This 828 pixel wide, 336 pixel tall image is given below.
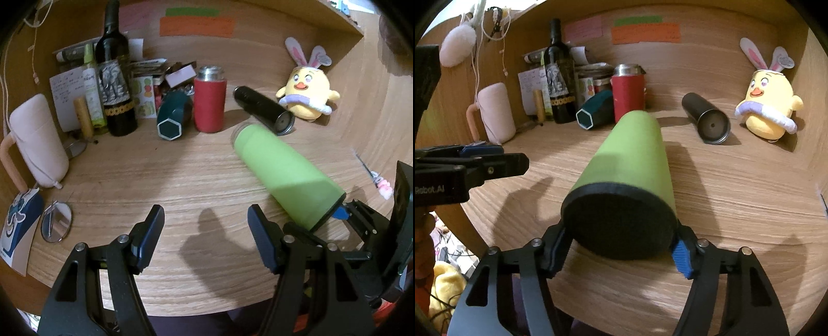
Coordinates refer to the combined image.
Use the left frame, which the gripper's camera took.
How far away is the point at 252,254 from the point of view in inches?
5.51

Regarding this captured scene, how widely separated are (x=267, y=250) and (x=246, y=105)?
38.7 cm

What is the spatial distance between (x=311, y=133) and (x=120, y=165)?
0.457 m

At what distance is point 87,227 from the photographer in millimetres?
145

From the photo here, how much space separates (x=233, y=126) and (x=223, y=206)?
8.46 inches

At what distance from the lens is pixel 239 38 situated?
0.344m

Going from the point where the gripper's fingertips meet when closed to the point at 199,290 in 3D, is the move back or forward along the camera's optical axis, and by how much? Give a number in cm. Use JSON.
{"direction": "back", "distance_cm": 1.9}

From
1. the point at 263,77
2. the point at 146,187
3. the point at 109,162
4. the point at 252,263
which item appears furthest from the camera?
the point at 263,77

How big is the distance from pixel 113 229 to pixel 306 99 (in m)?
0.496

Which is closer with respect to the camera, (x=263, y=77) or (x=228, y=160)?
(x=228, y=160)

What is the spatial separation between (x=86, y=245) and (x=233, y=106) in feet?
1.525

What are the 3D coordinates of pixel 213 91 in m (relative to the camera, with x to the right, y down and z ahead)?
(0.012, -0.132, 0.254)

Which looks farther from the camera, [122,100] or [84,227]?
[122,100]

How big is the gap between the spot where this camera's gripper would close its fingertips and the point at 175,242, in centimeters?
5.7

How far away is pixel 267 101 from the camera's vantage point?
0.331 metres

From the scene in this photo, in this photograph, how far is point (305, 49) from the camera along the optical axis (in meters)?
0.359

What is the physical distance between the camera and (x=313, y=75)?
327 millimetres

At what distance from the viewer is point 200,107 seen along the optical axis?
279 mm

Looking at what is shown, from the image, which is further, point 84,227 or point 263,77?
point 263,77

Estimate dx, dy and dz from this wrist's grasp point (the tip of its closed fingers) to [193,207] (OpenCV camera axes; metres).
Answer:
(-0.015, 0.013, 0.053)

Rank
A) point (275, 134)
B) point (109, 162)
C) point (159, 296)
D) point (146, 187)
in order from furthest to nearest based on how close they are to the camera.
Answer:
point (275, 134) → point (109, 162) → point (146, 187) → point (159, 296)

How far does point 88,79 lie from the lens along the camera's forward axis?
219mm

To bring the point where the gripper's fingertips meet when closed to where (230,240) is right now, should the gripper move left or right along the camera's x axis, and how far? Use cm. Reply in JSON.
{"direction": "right", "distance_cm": 2.5}

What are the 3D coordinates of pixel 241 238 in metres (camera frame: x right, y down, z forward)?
(0.037, 0.077, 0.154)

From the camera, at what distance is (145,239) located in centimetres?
7.7

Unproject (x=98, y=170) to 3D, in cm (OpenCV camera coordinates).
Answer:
(-18.2, 0.6, 22.0)

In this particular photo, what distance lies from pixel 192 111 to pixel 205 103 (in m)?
0.076
